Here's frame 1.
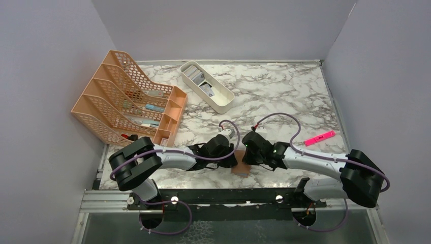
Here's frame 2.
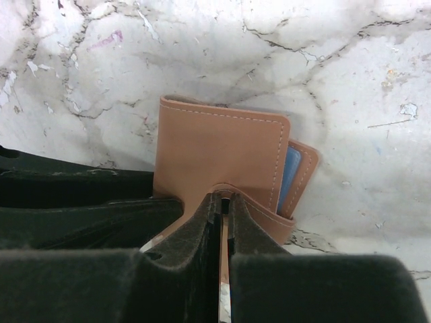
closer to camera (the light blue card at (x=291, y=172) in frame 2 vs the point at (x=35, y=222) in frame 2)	point at (x=35, y=222) in frame 2
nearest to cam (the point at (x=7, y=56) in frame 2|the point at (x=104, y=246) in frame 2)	point at (x=104, y=246) in frame 2
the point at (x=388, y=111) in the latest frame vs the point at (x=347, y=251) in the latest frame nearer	point at (x=388, y=111) in the latest frame
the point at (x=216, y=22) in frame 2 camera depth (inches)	5
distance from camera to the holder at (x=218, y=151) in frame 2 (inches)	6
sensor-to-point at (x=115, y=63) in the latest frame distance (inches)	7
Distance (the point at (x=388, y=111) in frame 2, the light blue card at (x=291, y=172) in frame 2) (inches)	2
